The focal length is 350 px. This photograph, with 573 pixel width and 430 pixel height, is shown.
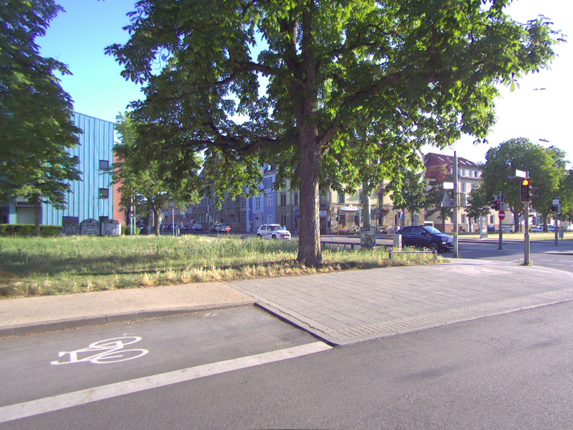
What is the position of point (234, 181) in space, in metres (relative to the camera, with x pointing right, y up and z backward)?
(-2.19, 1.35, -14.88)

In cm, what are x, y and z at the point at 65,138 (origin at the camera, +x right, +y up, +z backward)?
(-468, 157, -755)

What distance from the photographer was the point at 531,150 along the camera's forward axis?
57.9 m

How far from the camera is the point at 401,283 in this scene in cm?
773

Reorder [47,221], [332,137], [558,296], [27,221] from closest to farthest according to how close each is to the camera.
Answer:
[558,296], [332,137], [27,221], [47,221]

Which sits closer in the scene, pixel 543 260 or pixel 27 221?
pixel 543 260

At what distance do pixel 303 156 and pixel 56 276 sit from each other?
6458 millimetres

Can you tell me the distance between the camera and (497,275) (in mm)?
9026

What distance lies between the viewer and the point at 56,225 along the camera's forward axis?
32.8 metres

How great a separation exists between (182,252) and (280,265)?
4.66 m

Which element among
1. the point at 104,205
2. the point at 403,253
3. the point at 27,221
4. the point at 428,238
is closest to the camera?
the point at 403,253

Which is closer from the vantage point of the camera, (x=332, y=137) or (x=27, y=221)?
(x=332, y=137)

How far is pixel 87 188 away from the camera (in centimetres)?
4151

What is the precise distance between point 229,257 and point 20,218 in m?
39.0

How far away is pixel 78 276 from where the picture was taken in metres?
7.48

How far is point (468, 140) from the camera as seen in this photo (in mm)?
10476

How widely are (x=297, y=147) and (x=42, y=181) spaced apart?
25.9 metres

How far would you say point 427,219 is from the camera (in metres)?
70.6

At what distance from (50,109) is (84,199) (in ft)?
128

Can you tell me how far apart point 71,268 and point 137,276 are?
2.15 metres

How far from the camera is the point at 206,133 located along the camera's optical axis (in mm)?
12422

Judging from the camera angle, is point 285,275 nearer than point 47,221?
Yes

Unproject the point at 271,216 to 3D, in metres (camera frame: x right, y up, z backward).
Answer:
(-3.04, -0.23, -69.68)
